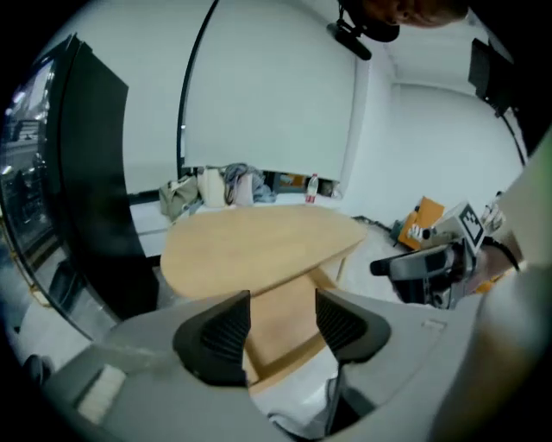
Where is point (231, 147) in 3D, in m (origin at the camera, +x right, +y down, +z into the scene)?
(-0.371, -0.596, 0.882)

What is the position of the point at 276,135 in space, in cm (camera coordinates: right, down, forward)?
(-2.8, -76.4, 98.3)

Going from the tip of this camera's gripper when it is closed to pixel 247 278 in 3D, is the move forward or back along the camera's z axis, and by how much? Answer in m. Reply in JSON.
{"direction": "forward", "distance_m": 0.189}

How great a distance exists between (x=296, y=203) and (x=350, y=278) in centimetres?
76.7

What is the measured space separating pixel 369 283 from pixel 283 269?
946 millimetres

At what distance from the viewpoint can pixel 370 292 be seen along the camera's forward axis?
0.790 meters

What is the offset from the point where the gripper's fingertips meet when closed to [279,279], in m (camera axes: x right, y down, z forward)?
(-0.008, 0.086, 0.203)

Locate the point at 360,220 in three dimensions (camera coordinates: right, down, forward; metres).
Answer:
(1.416, -0.065, 2.076)

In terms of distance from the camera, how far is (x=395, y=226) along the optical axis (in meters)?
1.605

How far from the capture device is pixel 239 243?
0.416 meters

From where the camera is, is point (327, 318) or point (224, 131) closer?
point (327, 318)

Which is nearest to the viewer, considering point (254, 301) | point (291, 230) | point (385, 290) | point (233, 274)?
point (233, 274)

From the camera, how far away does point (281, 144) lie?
41.05 inches

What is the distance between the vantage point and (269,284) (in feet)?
0.969

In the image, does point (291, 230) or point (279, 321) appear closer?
point (279, 321)

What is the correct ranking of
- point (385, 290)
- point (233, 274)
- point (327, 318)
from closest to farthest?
point (327, 318) < point (233, 274) < point (385, 290)

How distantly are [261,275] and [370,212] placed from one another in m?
2.496

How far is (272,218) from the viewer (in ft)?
2.032

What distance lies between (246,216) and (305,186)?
53.82 inches

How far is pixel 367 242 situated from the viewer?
1447 millimetres

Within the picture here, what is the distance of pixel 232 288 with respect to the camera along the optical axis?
0.266 meters

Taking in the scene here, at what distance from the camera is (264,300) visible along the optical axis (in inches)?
13.72

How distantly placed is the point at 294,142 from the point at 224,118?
63.4cm

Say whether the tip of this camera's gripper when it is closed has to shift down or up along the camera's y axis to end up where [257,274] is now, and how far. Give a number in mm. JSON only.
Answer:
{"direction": "down", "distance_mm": 74}

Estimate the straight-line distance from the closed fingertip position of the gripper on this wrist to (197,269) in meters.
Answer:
0.287

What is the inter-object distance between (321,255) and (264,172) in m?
1.048
